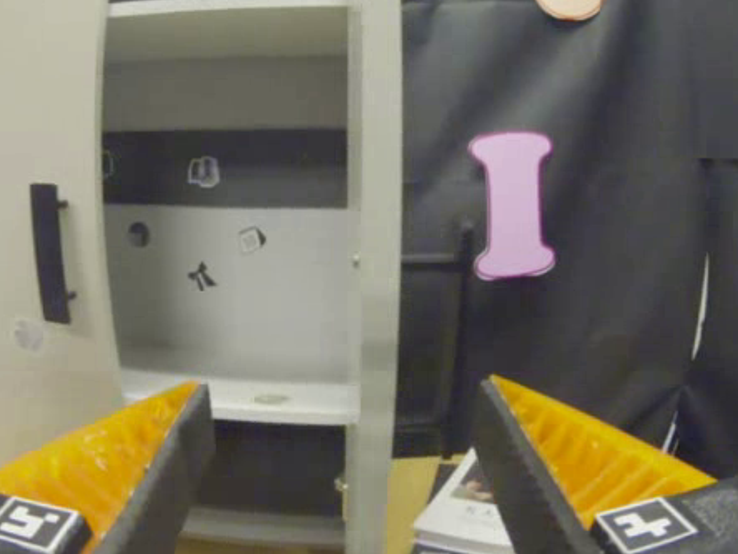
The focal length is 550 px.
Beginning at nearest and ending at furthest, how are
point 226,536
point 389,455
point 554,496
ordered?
point 554,496
point 389,455
point 226,536

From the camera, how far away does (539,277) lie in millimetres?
1061

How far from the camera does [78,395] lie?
50.4cm

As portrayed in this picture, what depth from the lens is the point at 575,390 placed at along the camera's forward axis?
1.138 m

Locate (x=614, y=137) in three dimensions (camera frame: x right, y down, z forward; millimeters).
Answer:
(521, -310, 1001)

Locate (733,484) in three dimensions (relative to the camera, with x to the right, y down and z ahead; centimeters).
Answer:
(6.9, 4.9, 7.8)

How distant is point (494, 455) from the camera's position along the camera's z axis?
0.452ft

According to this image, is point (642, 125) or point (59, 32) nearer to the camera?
point (59, 32)

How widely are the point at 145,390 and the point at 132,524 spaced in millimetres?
576

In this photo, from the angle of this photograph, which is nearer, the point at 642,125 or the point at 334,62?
the point at 334,62

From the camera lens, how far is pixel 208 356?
2.664 feet

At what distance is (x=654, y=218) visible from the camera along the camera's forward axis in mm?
1034

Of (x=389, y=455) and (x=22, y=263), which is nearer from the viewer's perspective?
(x=389, y=455)

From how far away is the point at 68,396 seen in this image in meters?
0.504

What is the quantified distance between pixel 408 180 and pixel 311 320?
354 mm

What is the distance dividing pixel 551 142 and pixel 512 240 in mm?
232

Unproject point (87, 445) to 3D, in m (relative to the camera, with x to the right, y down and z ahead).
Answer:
(-0.066, 0.049, 0.111)

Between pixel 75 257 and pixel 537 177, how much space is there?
0.838 meters

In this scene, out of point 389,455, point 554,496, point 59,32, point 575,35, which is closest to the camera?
point 554,496

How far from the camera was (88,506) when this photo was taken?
8.9cm

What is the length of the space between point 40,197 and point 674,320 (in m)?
1.226

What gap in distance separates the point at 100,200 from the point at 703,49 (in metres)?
1.189

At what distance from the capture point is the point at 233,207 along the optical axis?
815mm
